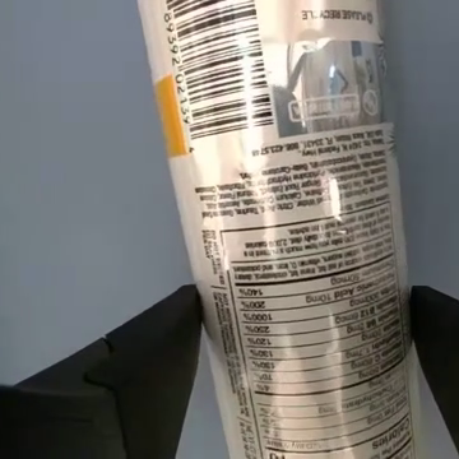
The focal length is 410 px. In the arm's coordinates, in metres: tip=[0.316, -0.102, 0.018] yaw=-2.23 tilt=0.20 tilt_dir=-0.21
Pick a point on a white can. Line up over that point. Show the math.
White can: pixel (269, 64)
Where the gripper would land: (306, 305)
Gap right in the picture ≈ -0.007 m
Gap up in the picture ≈ 0.054 m
Picture right, in the arm's axes = (cos(yaw), sin(yaw)) = (cos(-2.23), sin(-2.23)) = (-0.612, -0.790)
Picture up, in the arm's axes = (-sin(yaw), cos(yaw)) = (0.790, -0.612)
Move = gap right · picture right + gap up · picture up = -0.007 · (-0.612, -0.790) + 0.054 · (0.790, -0.612) = (0.047, -0.028) m
Goal = tip + move = (0.316, -0.102) + (0.047, -0.028) = (0.363, -0.130) m
Distance to move = √(0.047² + (-0.028)²) = 0.055 m
Already lined up (within 0.02 m)? 0.055 ≥ 0.02, so no
